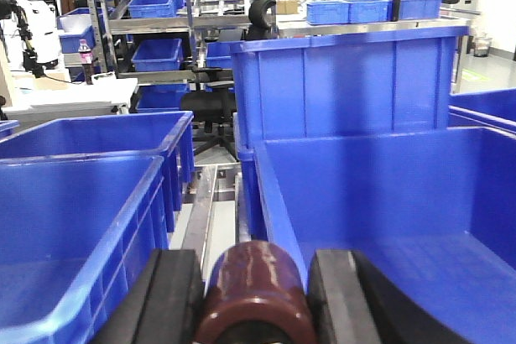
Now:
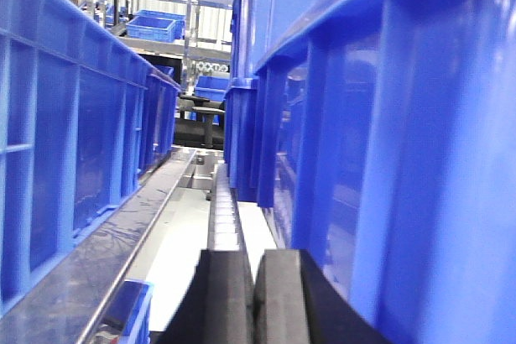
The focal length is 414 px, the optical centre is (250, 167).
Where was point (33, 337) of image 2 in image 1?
out of view
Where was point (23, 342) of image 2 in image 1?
out of view
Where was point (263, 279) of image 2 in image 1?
on the gripper
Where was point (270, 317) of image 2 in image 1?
on the gripper
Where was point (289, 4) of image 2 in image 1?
[281, 76]
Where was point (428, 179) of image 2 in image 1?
out of view
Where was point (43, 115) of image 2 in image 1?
hidden
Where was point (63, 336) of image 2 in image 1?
out of view
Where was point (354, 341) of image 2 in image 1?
on the gripper
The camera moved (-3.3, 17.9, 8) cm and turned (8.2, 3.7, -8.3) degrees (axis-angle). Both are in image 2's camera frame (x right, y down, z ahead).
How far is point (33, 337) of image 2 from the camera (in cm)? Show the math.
Match in image 1: out of view, so can't triangulate
Estimated depth: about 18.2 cm
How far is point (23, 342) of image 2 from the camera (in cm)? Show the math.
Match in image 1: out of view, so can't triangulate
Estimated depth: about 17.7 cm
